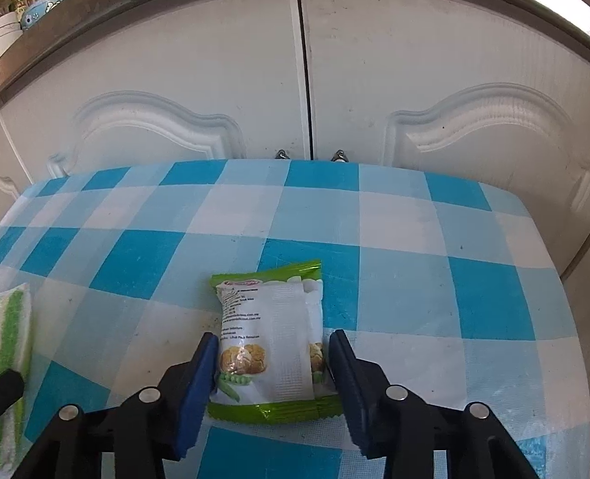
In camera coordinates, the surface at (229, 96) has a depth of 22 cm.
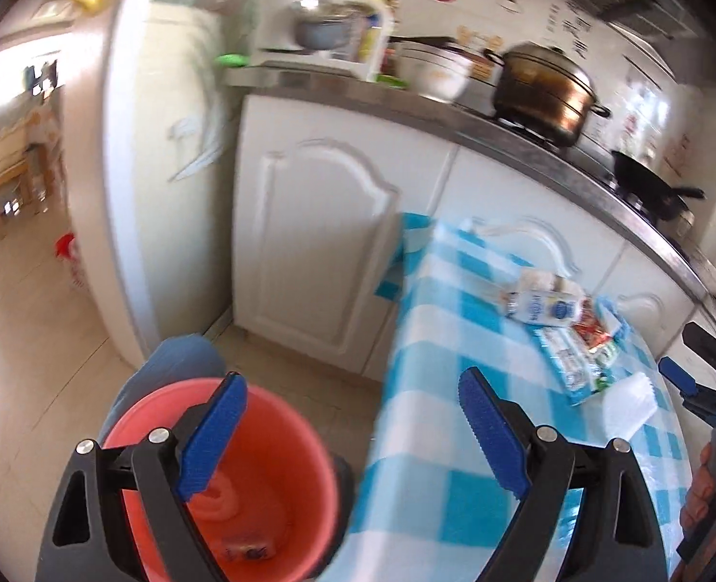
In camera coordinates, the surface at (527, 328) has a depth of 32 cm.
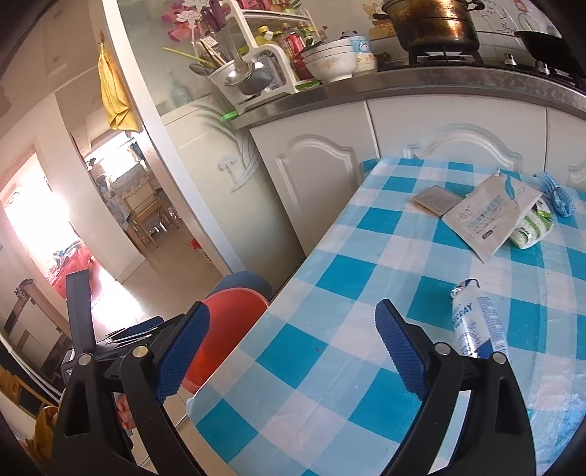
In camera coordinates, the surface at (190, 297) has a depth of 136 cm.
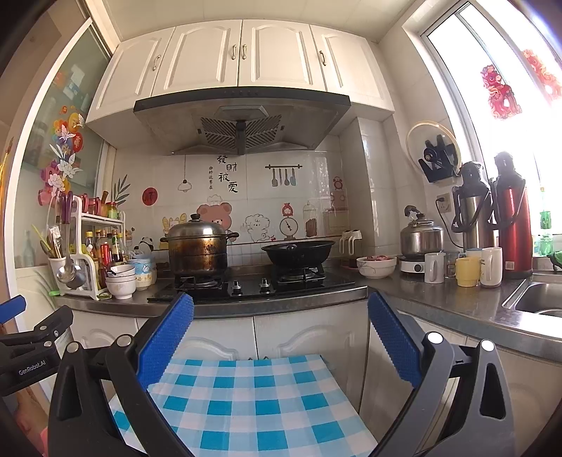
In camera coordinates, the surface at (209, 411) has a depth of 35 cm.
